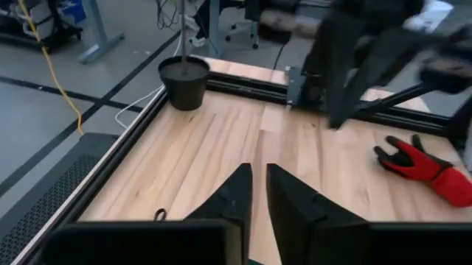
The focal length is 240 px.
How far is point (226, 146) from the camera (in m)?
0.52
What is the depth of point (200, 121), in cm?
56.9
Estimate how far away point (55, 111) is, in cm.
176.6
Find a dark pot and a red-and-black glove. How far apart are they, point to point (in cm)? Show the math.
Dark pot: pixel (186, 85), depth: about 52.8 cm
Red-and-black glove: pixel (414, 164), depth: about 47.4 cm
Offset across the image: about 49.8 cm
Depth offset = 52.8 - 47.4 = 5.4 cm
Straight-line distance = sqrt(offset across the image^2 + depth offset^2) = sqrt(49.8^2 + 5.4^2) = 50.1 cm
